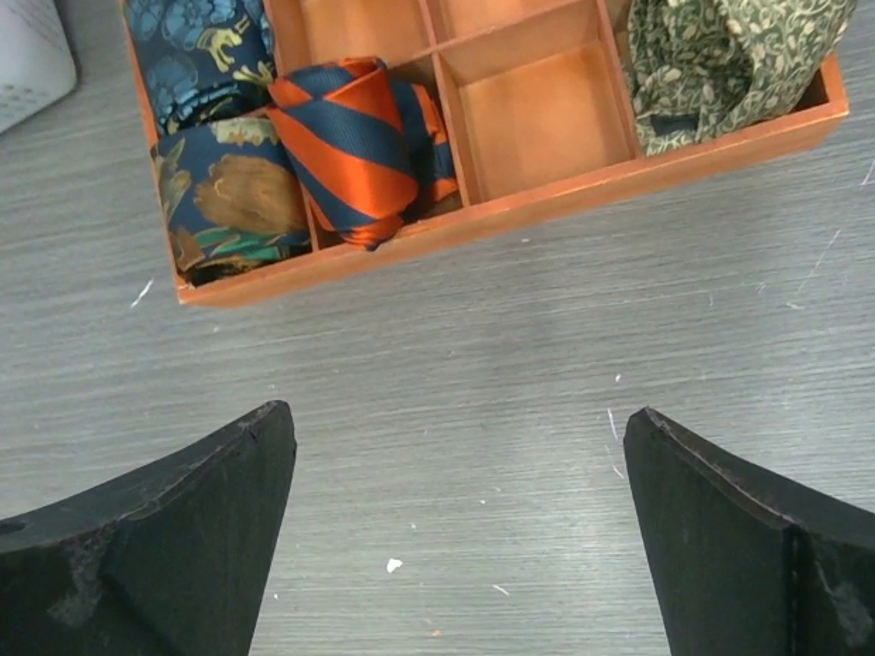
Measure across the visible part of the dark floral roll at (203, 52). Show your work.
True size: about 7.2 cm
Edge pixels: (141, 69), (272, 35)
Size in the image = sqrt((272 - 141)^2 + (69 - 35)^2) = 135 px
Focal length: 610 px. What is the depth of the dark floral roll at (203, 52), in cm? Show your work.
Distance from the camera = focal length * true size / size in the image = 610 * 7.2 / 135 = 32.5 cm
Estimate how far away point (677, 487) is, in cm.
11.2
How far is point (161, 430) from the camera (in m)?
0.398
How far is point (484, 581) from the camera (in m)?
0.348
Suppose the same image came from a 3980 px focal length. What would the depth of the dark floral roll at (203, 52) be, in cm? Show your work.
Distance from the camera = focal length * true size / size in the image = 3980 * 7.2 / 135 = 212.3 cm
